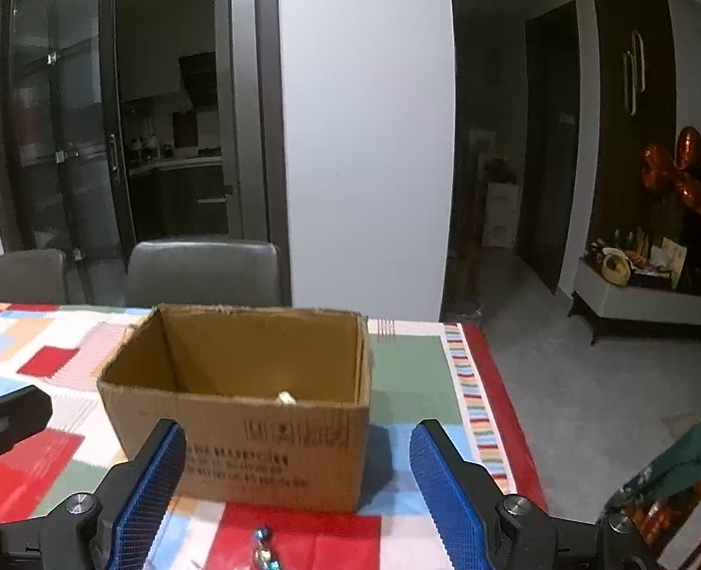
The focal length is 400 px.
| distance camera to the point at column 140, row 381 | 35.9 cm |
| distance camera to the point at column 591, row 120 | 199.1 cm |
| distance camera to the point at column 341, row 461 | 30.2 cm |
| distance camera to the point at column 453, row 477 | 8.7 cm |
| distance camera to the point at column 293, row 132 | 130.7 cm |
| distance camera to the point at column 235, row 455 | 30.3 cm |
